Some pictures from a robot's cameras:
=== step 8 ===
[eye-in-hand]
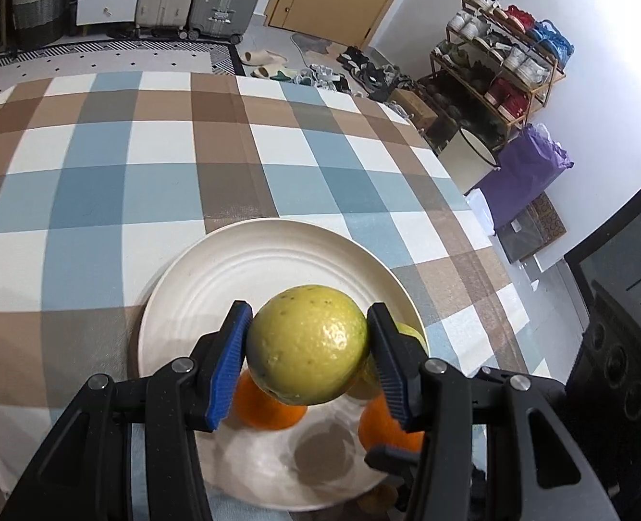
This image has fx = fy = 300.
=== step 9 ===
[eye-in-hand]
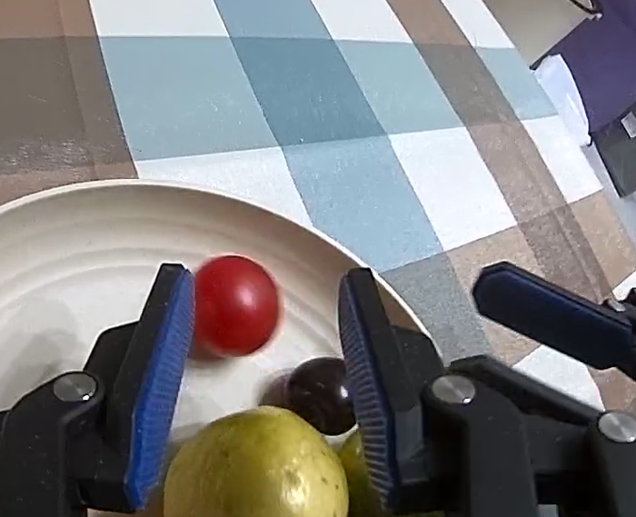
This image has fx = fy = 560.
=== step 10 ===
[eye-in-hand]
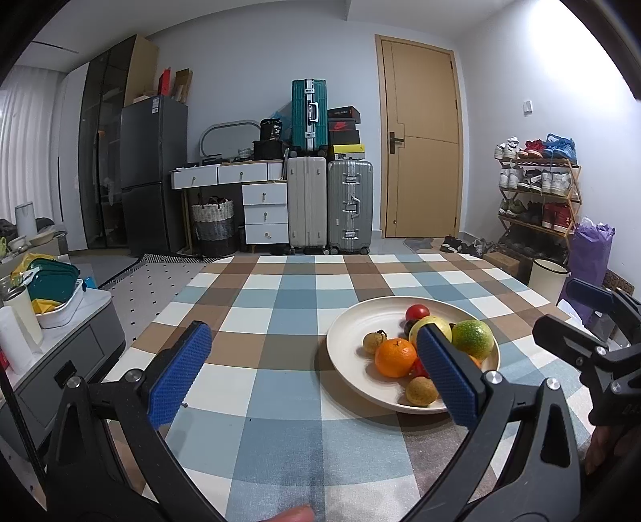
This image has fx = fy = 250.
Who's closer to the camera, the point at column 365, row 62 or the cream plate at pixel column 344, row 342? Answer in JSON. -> {"value": "cream plate at pixel column 344, row 342"}
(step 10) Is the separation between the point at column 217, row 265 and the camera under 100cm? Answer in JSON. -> {"value": true}
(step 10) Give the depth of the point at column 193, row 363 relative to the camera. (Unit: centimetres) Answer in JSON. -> {"value_cm": 8.2}
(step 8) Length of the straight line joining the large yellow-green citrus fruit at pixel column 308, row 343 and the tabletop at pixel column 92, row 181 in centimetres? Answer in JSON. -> {"value_cm": 25.5}
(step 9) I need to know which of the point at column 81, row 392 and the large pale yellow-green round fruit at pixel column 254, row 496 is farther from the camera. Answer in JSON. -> {"value": "large pale yellow-green round fruit at pixel column 254, row 496"}
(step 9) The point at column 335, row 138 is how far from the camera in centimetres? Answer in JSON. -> {"value_cm": 28.9}
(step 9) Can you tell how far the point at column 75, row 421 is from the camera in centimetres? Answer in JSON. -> {"value_cm": 7.4}
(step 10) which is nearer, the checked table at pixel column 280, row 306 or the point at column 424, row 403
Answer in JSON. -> {"value": "point at column 424, row 403"}
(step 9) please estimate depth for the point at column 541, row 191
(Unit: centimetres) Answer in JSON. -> {"value_cm": 37.2}
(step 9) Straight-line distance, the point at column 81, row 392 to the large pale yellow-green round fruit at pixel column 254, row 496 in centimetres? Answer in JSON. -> {"value_cm": 7.6}
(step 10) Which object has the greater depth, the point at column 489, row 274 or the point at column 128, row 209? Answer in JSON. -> {"value": "point at column 128, row 209"}
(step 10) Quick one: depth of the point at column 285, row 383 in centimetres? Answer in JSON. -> {"value_cm": 24.7}
